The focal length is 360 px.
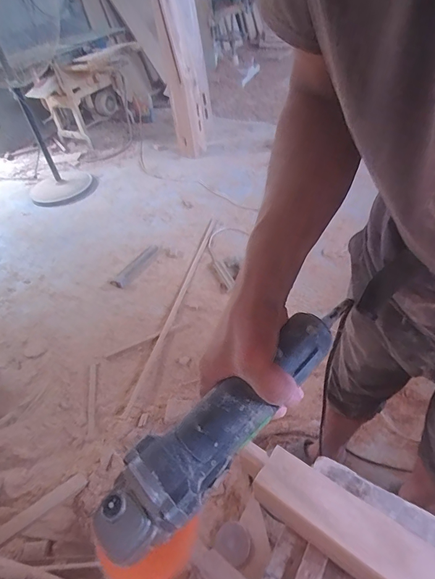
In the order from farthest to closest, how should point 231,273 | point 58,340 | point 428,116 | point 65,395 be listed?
point 231,273 → point 58,340 → point 65,395 → point 428,116

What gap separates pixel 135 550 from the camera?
0.271 metres

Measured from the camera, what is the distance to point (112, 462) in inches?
44.83

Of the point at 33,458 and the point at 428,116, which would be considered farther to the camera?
the point at 33,458

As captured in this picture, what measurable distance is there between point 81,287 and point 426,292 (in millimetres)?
1556

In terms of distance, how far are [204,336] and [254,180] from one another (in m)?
1.192

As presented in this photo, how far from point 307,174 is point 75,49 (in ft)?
8.072

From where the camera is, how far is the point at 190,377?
1317mm

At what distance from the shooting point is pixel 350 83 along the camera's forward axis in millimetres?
231

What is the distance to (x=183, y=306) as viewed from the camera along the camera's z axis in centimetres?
156.1

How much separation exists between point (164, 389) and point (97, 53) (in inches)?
86.60

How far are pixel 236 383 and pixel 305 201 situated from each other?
18.5 centimetres

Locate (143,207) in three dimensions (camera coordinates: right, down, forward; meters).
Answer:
(-0.437, -0.485, 2.101)

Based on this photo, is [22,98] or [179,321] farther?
[22,98]

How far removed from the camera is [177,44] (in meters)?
2.008

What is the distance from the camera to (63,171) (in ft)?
7.357

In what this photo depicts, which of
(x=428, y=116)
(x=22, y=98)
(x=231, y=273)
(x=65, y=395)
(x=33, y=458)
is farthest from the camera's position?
(x=22, y=98)

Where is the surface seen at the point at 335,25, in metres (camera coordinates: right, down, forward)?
(0.072, -0.161, 0.218)

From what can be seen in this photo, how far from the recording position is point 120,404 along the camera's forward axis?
1271 millimetres

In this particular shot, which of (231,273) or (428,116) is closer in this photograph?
(428,116)

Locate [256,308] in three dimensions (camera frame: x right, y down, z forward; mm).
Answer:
(34, 17, 312)

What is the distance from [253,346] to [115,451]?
1.056 m

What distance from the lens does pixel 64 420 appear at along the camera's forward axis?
1238 mm
